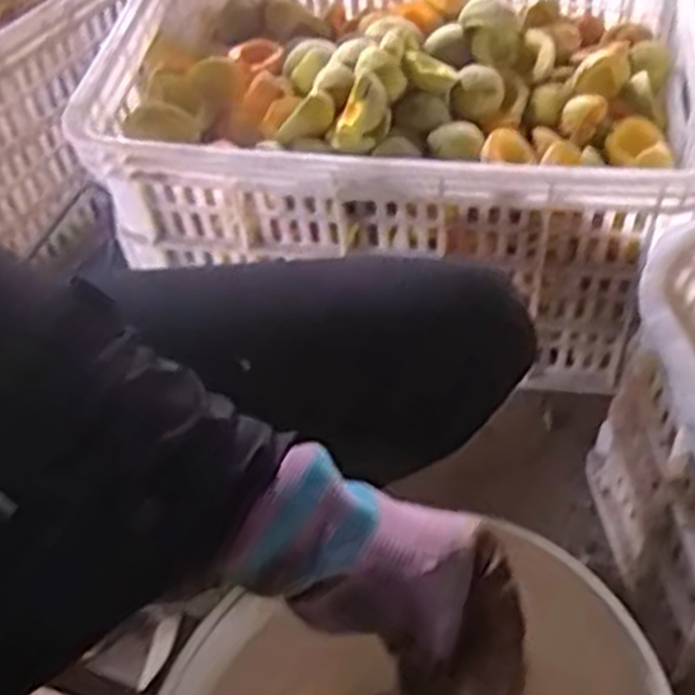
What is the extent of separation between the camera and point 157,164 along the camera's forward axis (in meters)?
0.700

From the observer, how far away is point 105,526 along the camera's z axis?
1.278 ft

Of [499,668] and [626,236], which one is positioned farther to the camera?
[626,236]

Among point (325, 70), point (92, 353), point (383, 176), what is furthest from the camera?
point (325, 70)

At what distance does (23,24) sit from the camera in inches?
31.78

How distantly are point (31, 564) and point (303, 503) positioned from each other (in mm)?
123

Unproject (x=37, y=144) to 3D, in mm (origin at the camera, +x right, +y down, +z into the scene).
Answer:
(-303, -201, 895)

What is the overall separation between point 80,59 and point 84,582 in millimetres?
650

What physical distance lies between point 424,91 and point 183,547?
479 mm

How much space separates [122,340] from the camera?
37.6 centimetres

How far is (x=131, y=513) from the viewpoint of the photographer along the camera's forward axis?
383 mm

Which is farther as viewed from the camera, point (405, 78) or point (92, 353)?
point (405, 78)

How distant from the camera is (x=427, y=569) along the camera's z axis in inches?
14.73

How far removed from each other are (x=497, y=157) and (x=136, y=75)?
1.100ft

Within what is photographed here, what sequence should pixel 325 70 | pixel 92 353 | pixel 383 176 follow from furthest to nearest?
1. pixel 325 70
2. pixel 383 176
3. pixel 92 353

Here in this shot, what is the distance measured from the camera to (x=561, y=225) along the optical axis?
0.705m

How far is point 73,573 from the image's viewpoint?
1.316 ft

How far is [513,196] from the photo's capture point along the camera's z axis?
0.663 m

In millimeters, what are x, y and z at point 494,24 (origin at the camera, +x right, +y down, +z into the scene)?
(130, -288, 758)

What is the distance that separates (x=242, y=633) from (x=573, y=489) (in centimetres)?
40.9

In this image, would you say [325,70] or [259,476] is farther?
[325,70]

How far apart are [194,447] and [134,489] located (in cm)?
3.1

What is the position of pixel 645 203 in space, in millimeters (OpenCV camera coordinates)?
(227, -109, 650)
